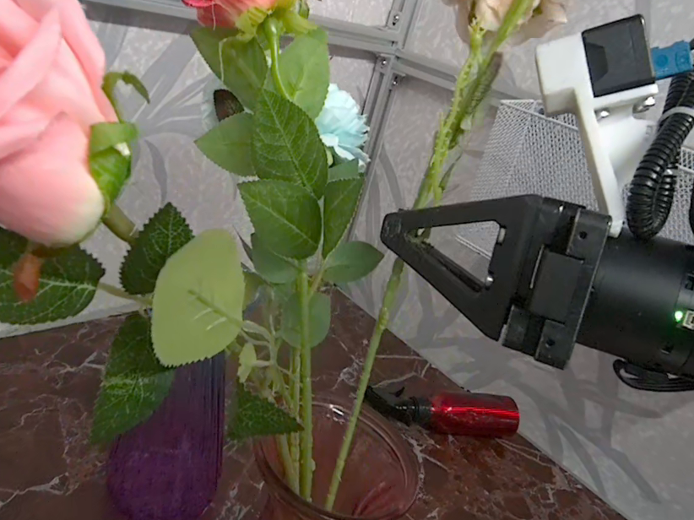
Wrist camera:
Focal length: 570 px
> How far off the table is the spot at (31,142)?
about 0.392 m
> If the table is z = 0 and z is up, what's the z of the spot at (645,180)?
about 0.398 m
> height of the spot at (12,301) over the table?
about 0.338 m
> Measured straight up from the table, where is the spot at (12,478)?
about 0.000 m
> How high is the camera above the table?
about 0.443 m
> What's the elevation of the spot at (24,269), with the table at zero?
about 0.349 m
